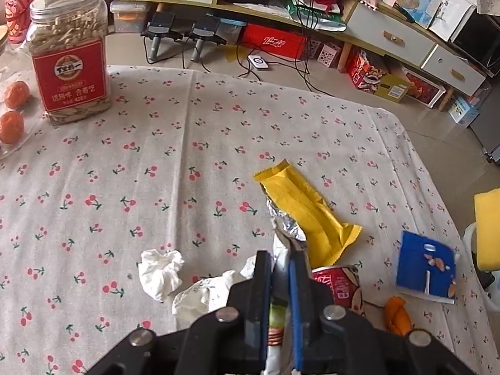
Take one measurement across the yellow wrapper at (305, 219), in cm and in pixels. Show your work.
Actual size ≈ 12.4 cm
Edge pixels: (255, 174), (342, 253)
Apparent size = √((342 − 255)² + (253 − 174)²) = 118 px
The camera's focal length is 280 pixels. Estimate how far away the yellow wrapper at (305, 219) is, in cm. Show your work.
Distance from the camera = focal length × actual size ÷ apparent size = 280 × 12.4 ÷ 118 = 29.4 cm
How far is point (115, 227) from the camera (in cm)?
21.6
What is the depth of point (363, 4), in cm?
92.4
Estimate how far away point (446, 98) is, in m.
1.420
